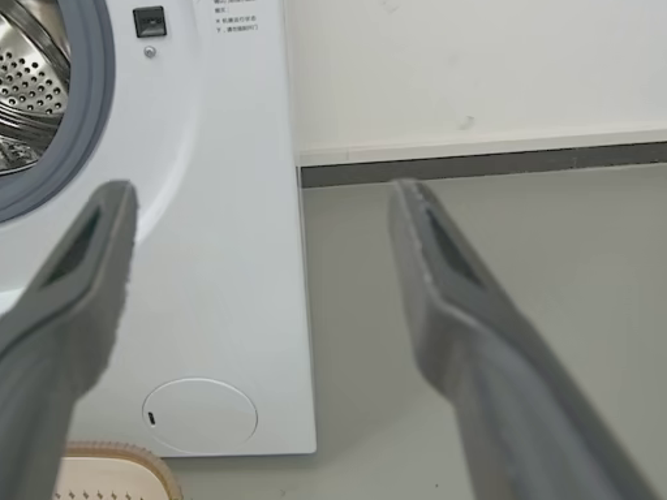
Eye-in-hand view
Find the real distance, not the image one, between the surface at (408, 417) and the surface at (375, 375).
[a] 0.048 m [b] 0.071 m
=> [b]
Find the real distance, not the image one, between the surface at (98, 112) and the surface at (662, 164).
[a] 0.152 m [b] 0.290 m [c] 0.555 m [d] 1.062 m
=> [d]
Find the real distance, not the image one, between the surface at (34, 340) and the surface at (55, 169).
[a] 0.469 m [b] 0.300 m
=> [a]
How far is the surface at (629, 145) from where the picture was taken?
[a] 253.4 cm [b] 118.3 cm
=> [b]
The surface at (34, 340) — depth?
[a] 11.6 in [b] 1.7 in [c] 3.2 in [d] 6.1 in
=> [c]
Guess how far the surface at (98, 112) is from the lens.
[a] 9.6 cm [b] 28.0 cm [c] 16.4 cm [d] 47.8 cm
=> [d]
